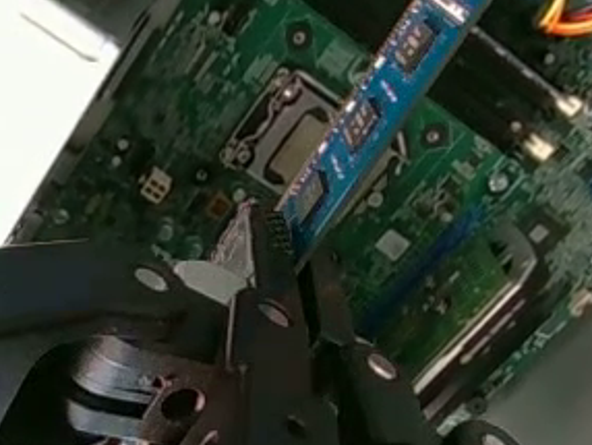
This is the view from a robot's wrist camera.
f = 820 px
The distance separating the green motherboard seen at (179, 98) and the ram seen at (386, 90) is roughly 22.8 centimeters.
Along the camera's viewing axis, the ram seen at (386, 90) is 15.6 centimeters out.
The spot at (108, 336) has a depth from the camera of 10.8 centimeters.
The actual distance between the spot at (294, 38) and the spot at (108, 336) is close to 27.3 centimeters.
